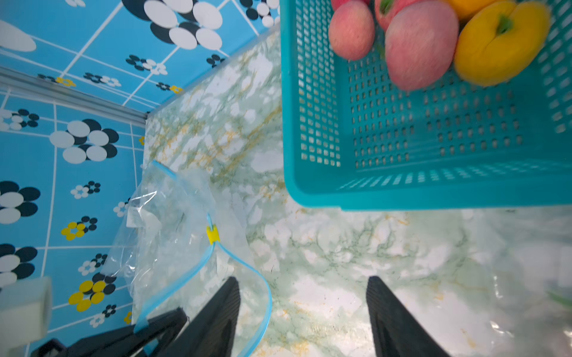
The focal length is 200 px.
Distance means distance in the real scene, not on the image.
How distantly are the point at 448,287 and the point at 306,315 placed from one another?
185 mm

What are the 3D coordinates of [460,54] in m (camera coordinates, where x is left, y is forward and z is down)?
(-0.159, 0.194, -0.110)

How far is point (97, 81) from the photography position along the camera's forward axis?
21.77 inches

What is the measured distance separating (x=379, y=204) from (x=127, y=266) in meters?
0.75

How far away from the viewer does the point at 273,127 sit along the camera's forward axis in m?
0.37

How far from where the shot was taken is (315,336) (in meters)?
0.28

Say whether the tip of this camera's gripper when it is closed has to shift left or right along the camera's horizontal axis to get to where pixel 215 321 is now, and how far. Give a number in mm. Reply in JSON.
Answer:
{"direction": "left", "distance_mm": 29}

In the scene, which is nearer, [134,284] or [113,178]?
[134,284]

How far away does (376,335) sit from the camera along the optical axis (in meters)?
0.08

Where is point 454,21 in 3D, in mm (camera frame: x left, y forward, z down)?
(-146, 186, -133)

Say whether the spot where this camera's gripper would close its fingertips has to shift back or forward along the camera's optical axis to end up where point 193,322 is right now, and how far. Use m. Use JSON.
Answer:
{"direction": "back", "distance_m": 0.030}

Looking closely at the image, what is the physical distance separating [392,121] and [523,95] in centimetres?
12.0

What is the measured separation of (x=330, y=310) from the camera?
27.5cm

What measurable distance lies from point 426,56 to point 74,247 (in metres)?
0.88

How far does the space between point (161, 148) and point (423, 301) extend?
692 mm

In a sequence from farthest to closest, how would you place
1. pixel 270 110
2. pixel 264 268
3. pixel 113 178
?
1. pixel 113 178
2. pixel 270 110
3. pixel 264 268

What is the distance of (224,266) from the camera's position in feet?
1.28

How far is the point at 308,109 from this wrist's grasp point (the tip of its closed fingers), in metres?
0.19

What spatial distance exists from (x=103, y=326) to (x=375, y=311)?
0.87m

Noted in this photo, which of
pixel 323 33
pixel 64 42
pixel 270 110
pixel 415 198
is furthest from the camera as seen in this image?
pixel 64 42

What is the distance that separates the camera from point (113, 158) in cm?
64.7

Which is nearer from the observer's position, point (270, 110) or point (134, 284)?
point (270, 110)

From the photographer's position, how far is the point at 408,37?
19.6cm

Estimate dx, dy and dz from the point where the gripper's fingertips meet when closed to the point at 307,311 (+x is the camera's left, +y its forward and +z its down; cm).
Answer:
(-1.4, 19.7, 13.7)

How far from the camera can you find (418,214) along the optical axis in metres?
0.24

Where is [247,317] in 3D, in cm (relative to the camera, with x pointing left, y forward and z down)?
(8.8, 34.8, 23.3)

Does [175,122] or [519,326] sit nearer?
[519,326]
